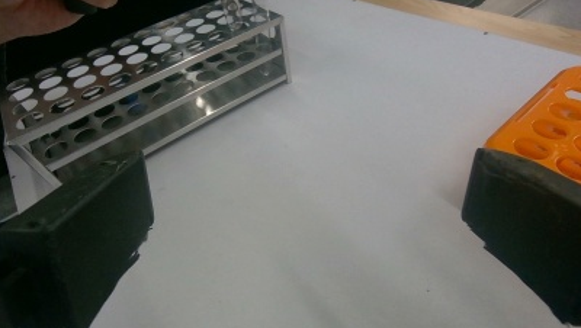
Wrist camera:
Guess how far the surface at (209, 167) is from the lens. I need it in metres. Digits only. 0.275
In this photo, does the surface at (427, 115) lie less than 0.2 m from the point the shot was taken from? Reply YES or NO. NO.
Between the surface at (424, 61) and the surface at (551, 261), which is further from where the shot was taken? surface at (424, 61)
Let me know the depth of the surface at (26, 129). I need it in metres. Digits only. 0.220
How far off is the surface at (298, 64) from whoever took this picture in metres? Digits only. 0.374
